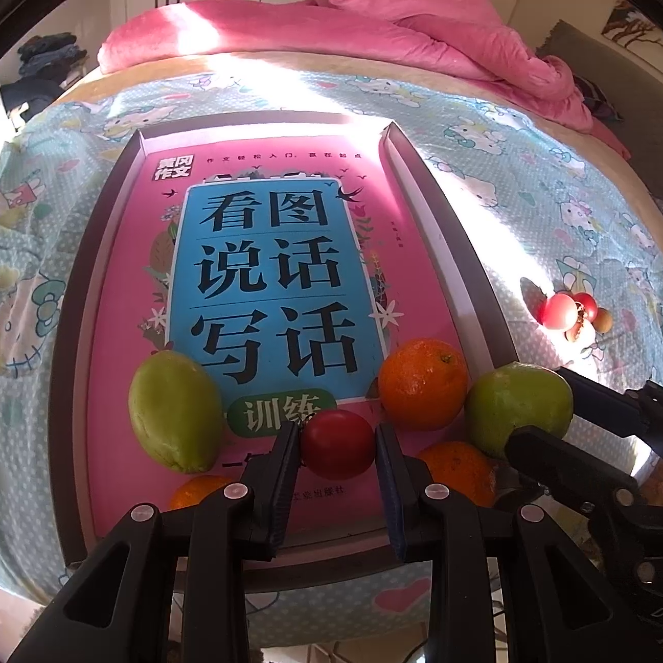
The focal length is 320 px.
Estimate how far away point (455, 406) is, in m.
0.13
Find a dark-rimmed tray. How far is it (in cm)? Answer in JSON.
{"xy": [90, 286], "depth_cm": 13.6}
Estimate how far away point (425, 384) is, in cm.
12.4
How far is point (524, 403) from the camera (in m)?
0.11
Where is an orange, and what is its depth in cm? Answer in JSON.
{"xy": [424, 384], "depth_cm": 12.4}
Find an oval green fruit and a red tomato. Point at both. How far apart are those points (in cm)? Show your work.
Oval green fruit: pixel (175, 411), depth ≈ 10.1 cm
Red tomato: pixel (338, 443), depth ≈ 11.2 cm
Gap across the image ≈ 6.0 cm
Depth gap = 11.2 - 10.1 = 1.1 cm
Distance = √(gap across the image² + depth gap²) = √(6.0² + 1.1²) = 6.1 cm
